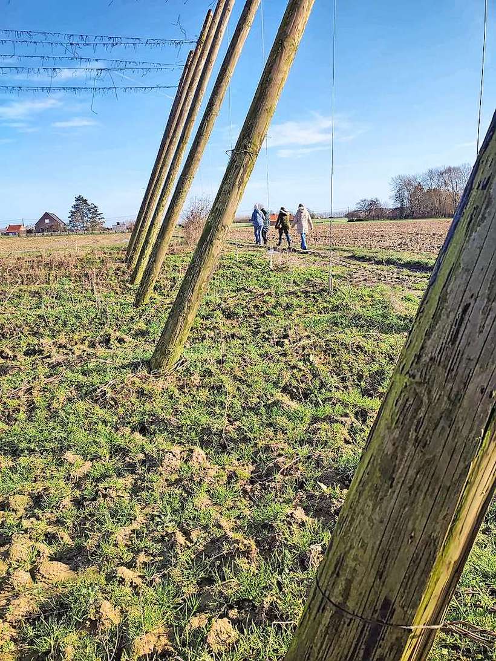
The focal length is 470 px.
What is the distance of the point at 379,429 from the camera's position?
107cm

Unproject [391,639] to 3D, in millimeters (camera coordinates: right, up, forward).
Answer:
(324, -701, 1061)

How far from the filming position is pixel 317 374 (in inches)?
219

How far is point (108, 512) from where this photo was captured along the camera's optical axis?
3.24 m

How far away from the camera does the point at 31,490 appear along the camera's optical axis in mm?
3559

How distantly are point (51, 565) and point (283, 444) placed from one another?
2.02 metres

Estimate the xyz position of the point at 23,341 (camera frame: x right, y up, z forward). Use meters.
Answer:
(-3.31, -0.16, 6.92)

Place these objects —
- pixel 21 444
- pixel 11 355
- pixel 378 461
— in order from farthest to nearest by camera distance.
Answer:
pixel 11 355
pixel 21 444
pixel 378 461

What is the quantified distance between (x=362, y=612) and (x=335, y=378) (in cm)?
444

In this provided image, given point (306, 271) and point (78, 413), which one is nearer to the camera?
point (78, 413)

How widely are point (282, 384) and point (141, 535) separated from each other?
2566 millimetres

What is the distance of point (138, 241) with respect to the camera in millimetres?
12805

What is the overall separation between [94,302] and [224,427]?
5.51m

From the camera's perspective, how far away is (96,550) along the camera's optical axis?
2.90m

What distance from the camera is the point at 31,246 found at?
2255 centimetres

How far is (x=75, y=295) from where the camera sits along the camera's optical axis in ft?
30.8

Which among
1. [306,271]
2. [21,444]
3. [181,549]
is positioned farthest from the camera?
[306,271]

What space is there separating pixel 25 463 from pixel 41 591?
1.53 m

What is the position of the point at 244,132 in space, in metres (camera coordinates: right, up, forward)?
(-0.04, 2.10, 4.96)

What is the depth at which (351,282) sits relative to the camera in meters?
10.4

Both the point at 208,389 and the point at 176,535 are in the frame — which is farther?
the point at 208,389

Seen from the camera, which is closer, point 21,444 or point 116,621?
point 116,621

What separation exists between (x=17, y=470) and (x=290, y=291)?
6519 mm
